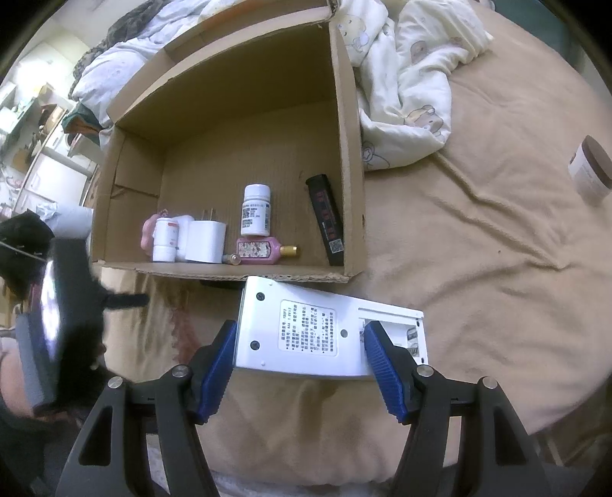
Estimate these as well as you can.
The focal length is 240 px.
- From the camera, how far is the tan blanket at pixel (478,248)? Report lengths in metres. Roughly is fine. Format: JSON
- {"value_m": 0.16}
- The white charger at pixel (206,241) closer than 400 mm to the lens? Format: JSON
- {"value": true}
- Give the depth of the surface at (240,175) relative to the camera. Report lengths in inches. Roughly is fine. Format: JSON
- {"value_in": 9}
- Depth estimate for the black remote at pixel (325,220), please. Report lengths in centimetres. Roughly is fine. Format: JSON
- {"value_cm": 20}
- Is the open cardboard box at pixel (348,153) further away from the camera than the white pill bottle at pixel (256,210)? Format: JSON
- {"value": false}
